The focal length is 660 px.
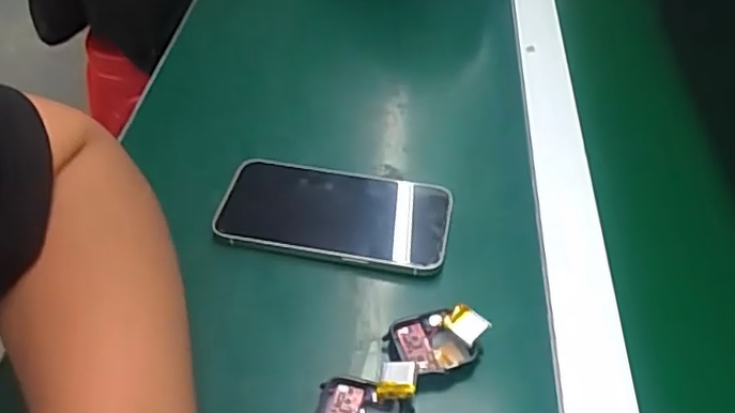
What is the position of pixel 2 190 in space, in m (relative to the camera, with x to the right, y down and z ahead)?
(-0.160, -0.007, 0.289)

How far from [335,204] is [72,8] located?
2.900 feet

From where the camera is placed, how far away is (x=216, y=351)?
0.354m

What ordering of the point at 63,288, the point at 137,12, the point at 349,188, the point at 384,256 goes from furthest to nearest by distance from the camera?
1. the point at 137,12
2. the point at 349,188
3. the point at 384,256
4. the point at 63,288

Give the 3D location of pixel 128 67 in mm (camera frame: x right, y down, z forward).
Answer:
(-421, -245, 1164)

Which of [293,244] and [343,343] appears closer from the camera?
[343,343]

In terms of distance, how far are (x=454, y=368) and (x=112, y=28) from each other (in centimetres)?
96.3

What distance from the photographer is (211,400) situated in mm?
335

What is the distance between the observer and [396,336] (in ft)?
1.182

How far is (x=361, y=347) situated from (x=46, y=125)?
0.644ft

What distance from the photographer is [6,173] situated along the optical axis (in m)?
0.289

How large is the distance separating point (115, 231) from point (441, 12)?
463 millimetres

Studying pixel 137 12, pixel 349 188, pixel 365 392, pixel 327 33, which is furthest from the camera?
pixel 137 12

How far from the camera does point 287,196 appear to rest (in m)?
0.431

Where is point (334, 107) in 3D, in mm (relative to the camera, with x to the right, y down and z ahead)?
(-40, -119, 791)

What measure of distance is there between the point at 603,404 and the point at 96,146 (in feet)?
2.097

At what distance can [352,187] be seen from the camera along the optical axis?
43.6 cm

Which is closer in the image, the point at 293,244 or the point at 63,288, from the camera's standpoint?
the point at 63,288

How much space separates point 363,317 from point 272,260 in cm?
7.1

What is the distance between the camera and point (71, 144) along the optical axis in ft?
1.074

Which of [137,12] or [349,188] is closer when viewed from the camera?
[349,188]

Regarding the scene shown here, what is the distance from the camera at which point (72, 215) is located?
0.305m

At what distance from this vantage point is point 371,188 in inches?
17.05
